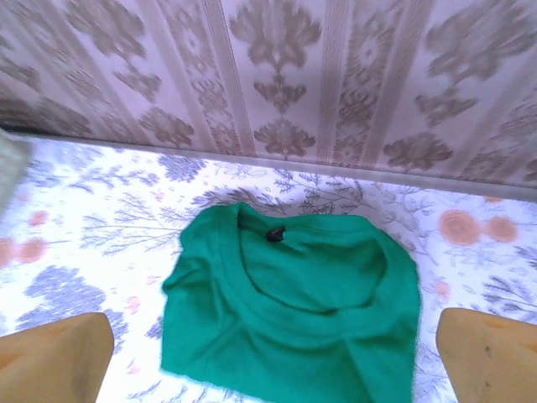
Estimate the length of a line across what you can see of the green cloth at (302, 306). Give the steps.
Physical size ≈ 20.7 cm
Edges: (165, 293), (417, 318)
Size in pixels = √((417 - 165)² + (318 - 293)²) = 253 px
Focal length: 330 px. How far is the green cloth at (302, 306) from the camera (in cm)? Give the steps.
Depth = focal length × physical size / size in pixels = 330 × 20.7 / 253 = 27.0 cm
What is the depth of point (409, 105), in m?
0.285
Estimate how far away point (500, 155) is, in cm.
32.1
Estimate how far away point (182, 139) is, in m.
0.406
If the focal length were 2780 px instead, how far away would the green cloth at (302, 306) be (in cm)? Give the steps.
Depth = focal length × physical size / size in pixels = 2780 × 20.7 / 253 = 227.5 cm
